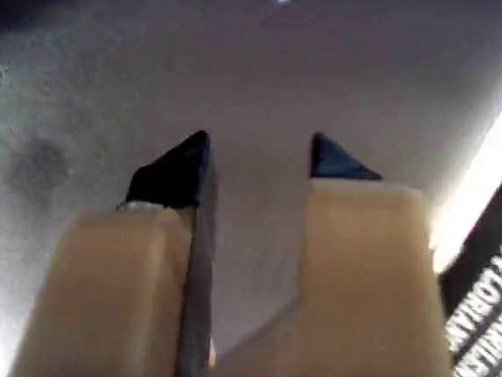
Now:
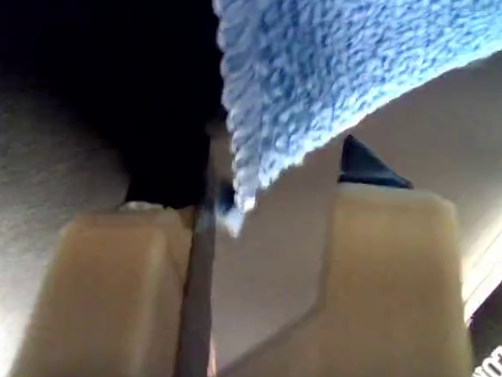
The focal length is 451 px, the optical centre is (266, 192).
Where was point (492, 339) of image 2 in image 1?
[481, 264]
